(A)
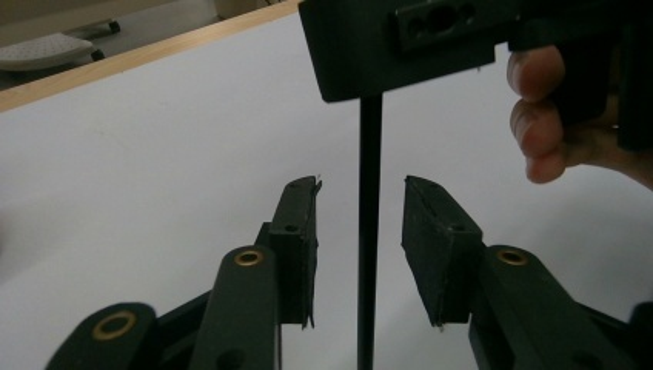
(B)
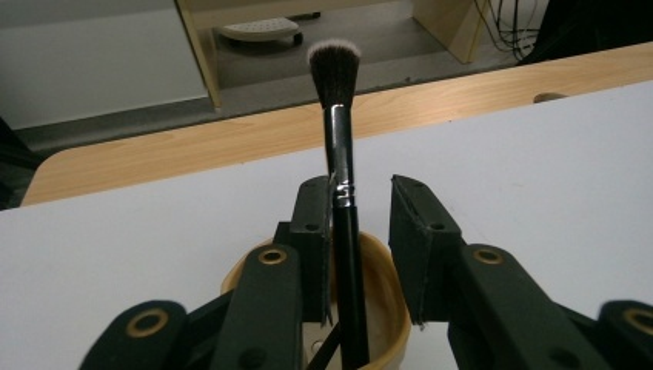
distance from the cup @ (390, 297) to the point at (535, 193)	0.193 m.
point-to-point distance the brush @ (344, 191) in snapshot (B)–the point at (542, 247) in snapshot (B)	0.206 m.
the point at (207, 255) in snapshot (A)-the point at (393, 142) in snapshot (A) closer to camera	The point at (207, 255) in snapshot (A).
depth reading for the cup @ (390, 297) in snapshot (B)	0.130 m.
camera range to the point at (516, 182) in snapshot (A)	0.252 m.
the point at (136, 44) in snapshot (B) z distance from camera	1.122 m.
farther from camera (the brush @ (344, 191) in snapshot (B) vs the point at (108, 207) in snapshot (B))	The point at (108, 207) in snapshot (B).
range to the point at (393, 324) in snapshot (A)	0.184 m.
